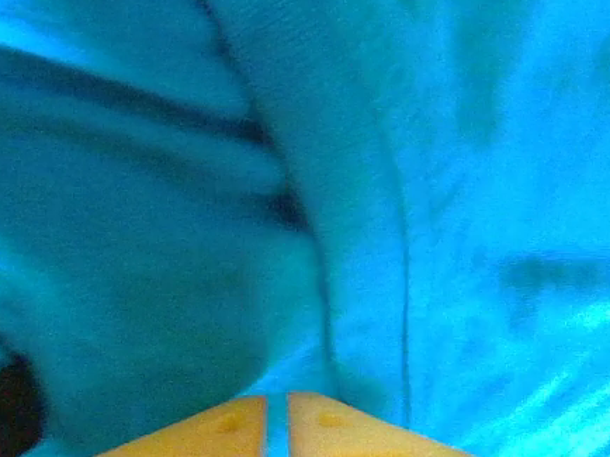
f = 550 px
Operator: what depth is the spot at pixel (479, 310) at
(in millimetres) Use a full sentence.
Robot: The camera is separated from the spot at pixel (479, 310) by 134 millimetres.
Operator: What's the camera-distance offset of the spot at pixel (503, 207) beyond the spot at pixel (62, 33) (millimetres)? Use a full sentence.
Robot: The offset in depth of the spot at pixel (503, 207) relative to the spot at pixel (62, 33) is 60 millimetres.
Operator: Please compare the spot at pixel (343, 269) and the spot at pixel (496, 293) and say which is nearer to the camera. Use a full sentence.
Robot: Comparing the spot at pixel (343, 269) and the spot at pixel (496, 293), the smaller distance from the camera belongs to the spot at pixel (343, 269).
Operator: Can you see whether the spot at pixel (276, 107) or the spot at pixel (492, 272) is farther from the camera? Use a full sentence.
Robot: Comparing how far the spot at pixel (276, 107) and the spot at pixel (492, 272) are from the camera, the farther is the spot at pixel (492, 272).
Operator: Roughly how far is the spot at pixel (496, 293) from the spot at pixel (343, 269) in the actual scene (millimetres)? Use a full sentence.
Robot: The Euclidean distance from the spot at pixel (496, 293) to the spot at pixel (343, 269) measures 53 millimetres.
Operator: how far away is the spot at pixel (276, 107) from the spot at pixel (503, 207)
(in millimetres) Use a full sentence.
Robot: The distance of the spot at pixel (503, 207) from the spot at pixel (276, 107) is about 66 millimetres.
